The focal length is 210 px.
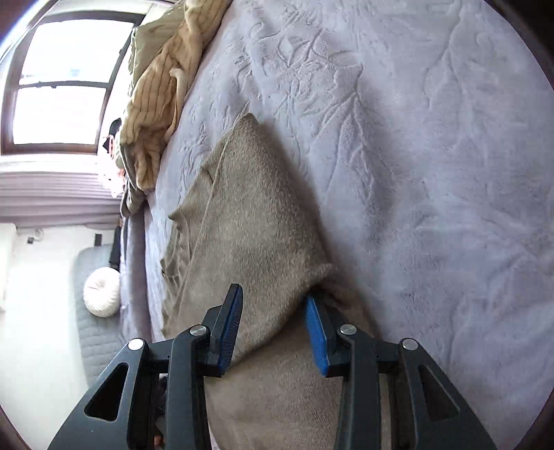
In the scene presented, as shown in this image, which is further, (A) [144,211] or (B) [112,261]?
(B) [112,261]

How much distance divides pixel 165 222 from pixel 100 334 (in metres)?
1.39

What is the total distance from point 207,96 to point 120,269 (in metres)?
1.50

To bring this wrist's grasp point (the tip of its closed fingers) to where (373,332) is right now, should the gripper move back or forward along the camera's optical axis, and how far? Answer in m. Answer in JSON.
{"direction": "back", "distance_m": 0.035}

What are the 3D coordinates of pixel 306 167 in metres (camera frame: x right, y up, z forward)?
(0.022, 0.044, 0.130)

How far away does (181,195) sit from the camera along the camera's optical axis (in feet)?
0.94

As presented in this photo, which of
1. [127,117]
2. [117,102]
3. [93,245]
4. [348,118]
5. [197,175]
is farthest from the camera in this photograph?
[93,245]

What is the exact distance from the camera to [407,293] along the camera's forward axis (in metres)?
0.08

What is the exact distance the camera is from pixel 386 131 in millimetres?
87

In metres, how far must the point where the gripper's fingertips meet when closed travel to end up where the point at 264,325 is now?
0.03

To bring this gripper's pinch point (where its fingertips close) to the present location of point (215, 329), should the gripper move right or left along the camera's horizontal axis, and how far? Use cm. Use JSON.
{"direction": "left", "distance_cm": 2.5}

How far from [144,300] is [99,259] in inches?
49.78

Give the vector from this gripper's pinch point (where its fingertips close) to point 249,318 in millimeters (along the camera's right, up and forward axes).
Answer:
(-18, -26, 24)

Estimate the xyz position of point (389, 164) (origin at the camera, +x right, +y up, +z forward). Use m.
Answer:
(0.058, 0.035, 0.089)

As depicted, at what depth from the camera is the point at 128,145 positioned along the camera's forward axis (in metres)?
0.34

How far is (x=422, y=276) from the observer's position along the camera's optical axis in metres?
0.08

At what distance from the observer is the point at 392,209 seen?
89 millimetres

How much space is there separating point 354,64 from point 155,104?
1.394ft

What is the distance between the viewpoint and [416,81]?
0.06 metres

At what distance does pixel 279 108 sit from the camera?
5.66 inches

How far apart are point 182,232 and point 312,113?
0.23m

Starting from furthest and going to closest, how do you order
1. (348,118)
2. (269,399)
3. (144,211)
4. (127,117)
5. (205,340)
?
(144,211)
(127,117)
(269,399)
(348,118)
(205,340)

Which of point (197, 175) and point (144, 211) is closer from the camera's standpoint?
point (197, 175)

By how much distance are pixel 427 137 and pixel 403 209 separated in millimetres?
37

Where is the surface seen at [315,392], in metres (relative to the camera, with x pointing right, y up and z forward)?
(0.029, -0.105, 0.113)

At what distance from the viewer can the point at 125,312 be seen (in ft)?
3.46

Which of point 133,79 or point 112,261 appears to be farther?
point 112,261
